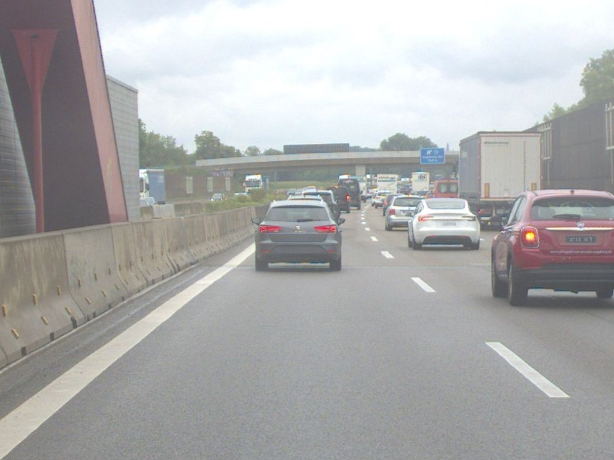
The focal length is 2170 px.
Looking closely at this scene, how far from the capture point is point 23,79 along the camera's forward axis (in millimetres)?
38887

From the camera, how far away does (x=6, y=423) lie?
557 inches

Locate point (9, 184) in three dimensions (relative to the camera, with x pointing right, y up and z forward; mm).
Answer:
(-5013, 752, 36488)

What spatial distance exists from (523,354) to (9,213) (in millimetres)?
17749

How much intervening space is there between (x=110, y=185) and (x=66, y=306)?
56.5 ft

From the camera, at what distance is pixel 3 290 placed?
18.0 metres

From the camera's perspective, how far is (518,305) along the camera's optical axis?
28951 millimetres

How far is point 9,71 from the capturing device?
122 ft

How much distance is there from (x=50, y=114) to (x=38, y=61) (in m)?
1.74

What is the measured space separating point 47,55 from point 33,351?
1624cm

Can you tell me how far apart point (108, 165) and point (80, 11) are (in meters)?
4.73

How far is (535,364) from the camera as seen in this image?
754 inches

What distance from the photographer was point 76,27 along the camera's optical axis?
3428 centimetres

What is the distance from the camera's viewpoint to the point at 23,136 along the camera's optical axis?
38691mm

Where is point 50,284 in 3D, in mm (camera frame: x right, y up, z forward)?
(-2471, -524, 20929)

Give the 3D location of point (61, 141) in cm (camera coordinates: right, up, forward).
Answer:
(-388, 138, 3428)

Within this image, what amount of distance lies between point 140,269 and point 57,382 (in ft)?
42.5

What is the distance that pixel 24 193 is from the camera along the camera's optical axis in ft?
126
